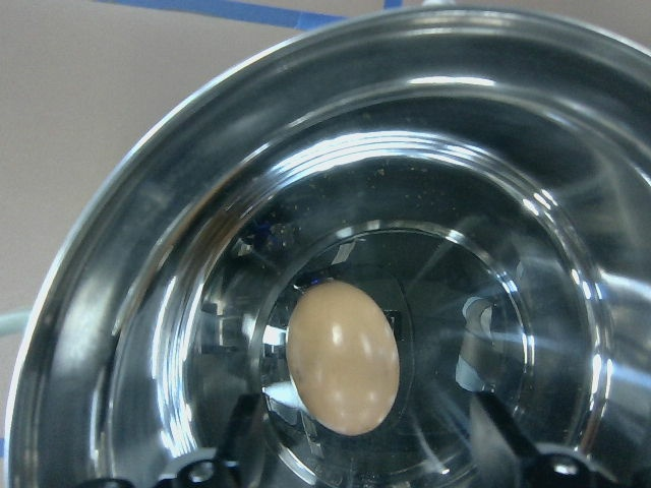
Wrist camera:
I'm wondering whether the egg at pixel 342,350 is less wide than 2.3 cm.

nope

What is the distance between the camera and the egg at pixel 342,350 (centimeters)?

From where the picture was taken, the egg at pixel 342,350 is about 18 cm away.

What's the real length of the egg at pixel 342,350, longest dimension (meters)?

The real-world length of the egg at pixel 342,350 comes to approximately 0.06 m.

